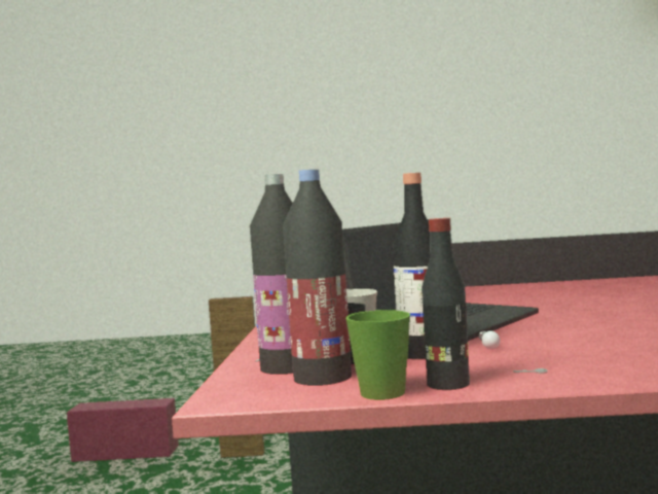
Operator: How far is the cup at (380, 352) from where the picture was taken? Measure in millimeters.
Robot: 833 millimetres
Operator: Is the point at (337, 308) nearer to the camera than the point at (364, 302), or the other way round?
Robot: the point at (337, 308)
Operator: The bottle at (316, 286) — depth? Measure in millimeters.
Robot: 923 millimetres
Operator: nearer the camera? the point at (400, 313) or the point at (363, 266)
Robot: the point at (400, 313)
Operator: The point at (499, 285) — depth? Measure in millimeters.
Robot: 1781 millimetres
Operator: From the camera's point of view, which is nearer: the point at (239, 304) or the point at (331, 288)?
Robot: the point at (331, 288)
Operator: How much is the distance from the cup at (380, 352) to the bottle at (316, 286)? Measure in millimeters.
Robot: 147 millimetres
